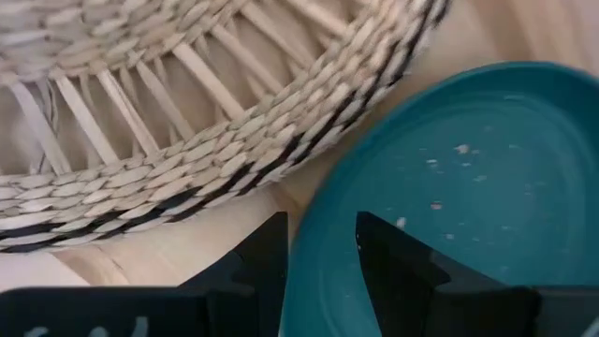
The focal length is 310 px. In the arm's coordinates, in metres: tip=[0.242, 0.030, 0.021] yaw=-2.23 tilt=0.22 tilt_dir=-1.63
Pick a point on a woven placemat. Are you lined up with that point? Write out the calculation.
Woven placemat: pixel (140, 111)
Where the gripper would land: (310, 198)
Error right in the image ≈ -0.065 m
Error up in the image ≈ 0.038 m
Image right, in the arm's axes = (cos(yaw), sin(yaw)) = (cos(-2.23), sin(-2.23)) = (-0.612, -0.790)
Image up, in the arm's axes = (-sin(yaw), cos(yaw)) = (0.790, -0.612)
Move = error right × image right + error up × image up = -0.065 × (-0.612, -0.790) + 0.038 × (0.790, -0.612) = (0.070, 0.028) m
New position = tip + move = (0.242, 0.030) + (0.070, 0.028) = (0.312, 0.058) m
Distance to move = √(0.070² + 0.028²) = 0.075 m
Lined up (within 0.02 m)? 0.075 ≥ 0.02, so no
